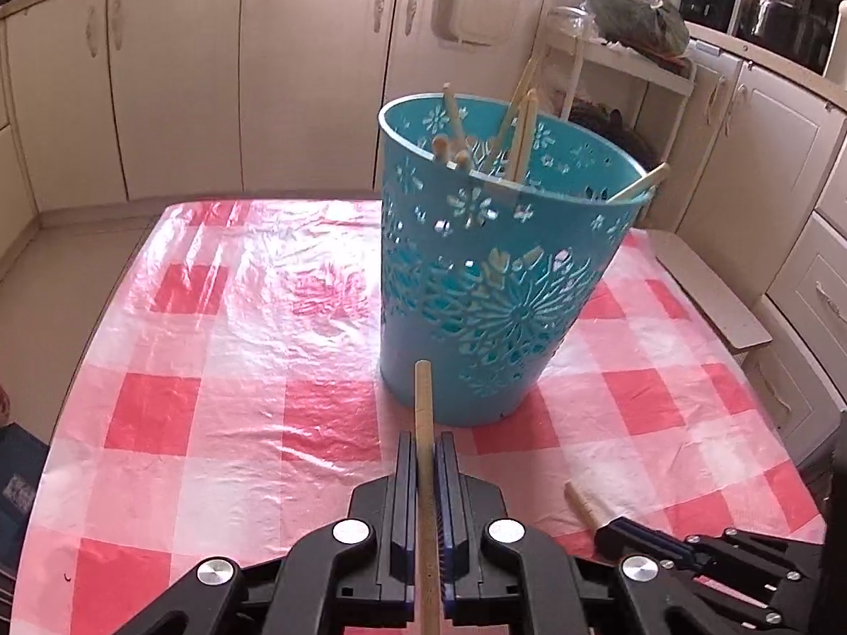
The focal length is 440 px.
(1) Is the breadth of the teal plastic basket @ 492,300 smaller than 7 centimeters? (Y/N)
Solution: N
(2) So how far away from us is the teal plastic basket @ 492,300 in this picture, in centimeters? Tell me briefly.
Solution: The teal plastic basket @ 492,300 has a depth from the camera of 17.6 centimeters.
